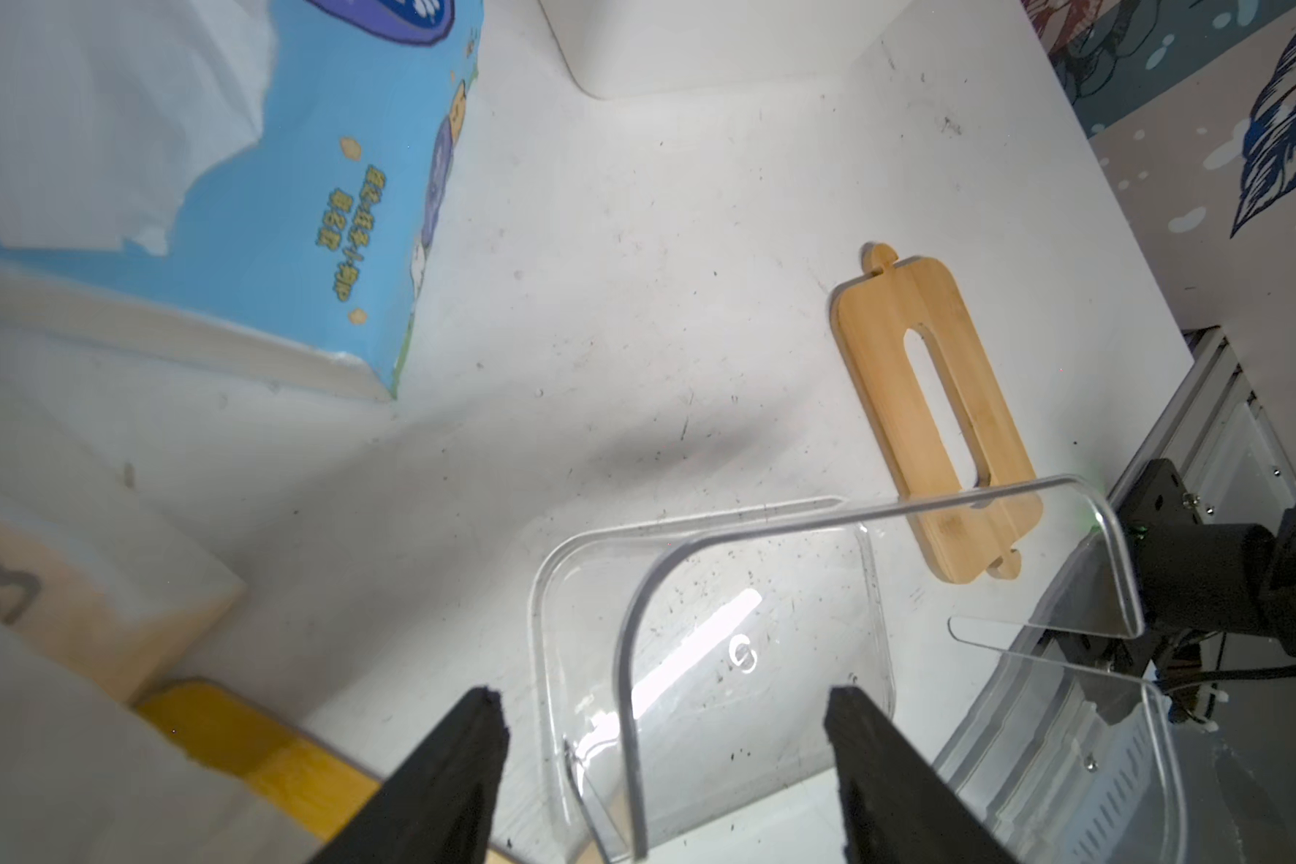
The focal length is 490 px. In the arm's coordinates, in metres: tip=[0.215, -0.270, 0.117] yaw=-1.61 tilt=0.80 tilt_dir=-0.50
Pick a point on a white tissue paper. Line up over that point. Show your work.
White tissue paper: pixel (118, 89)
Going straight down, the gripper lands at: (553, 631)
Offset right in the image ≈ -0.112 m
Offset up in the image ≈ 0.115 m
Image right, in the arm's axes = (cos(yaw), sin(yaw)) = (cos(-1.61), sin(-1.61)) = (-0.039, -0.999)
Image up, in the arm's axes = (-sin(yaw), cos(yaw)) = (0.999, -0.039)
Move = offset right × image right + offset up × image up = -0.112 × (-0.039, -0.999) + 0.115 × (0.999, -0.039) = (0.119, 0.107) m
New position = tip + move = (0.215, -0.270) + (0.119, 0.107) = (0.334, -0.163) m
Length of the move = √(0.119² + 0.107²) = 0.160 m
Lined up before moving (within 0.02 m)? 0.160 ≥ 0.02, so no
